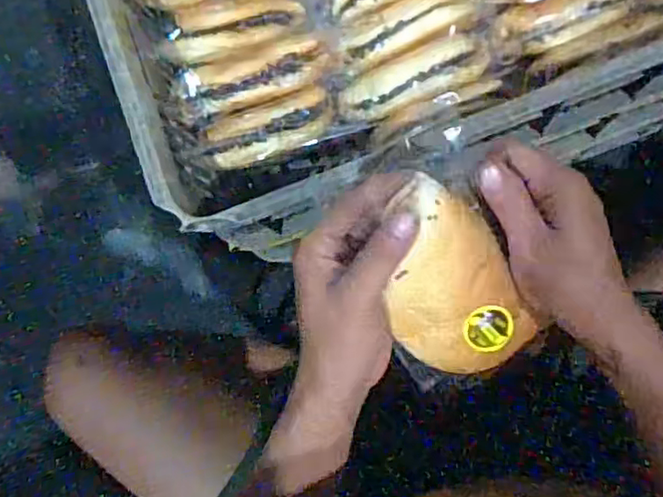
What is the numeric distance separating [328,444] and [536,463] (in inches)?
5.41

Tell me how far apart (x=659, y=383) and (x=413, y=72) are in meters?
0.35

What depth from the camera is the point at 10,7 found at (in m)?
1.10

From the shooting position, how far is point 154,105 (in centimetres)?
57.7

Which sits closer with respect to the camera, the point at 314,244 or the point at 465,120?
the point at 314,244

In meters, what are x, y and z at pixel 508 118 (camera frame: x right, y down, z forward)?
(0.143, -0.105, 0.514)

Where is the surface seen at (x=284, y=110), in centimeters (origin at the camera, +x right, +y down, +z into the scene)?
(-4.6, -13.4, 61.3)

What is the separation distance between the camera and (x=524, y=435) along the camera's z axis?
410mm

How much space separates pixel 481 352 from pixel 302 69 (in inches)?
13.70

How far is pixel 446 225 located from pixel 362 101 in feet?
0.92

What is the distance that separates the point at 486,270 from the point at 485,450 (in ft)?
0.43

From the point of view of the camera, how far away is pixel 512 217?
0.36 m

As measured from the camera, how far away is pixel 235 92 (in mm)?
604

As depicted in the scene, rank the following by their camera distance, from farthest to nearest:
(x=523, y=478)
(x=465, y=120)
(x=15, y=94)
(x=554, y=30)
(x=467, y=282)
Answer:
(x=15, y=94) → (x=554, y=30) → (x=465, y=120) → (x=523, y=478) → (x=467, y=282)

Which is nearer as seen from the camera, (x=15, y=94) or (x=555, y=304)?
(x=555, y=304)

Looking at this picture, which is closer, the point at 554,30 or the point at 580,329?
the point at 580,329

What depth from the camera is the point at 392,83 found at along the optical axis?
0.59 m

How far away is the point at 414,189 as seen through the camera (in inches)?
13.65

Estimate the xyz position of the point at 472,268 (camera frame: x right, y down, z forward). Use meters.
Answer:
(0.082, 0.011, 0.364)

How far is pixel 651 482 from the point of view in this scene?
37.9 centimetres

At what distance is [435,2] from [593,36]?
149mm

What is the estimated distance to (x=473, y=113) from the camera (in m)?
0.52

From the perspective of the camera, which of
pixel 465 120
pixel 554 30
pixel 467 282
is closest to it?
pixel 467 282
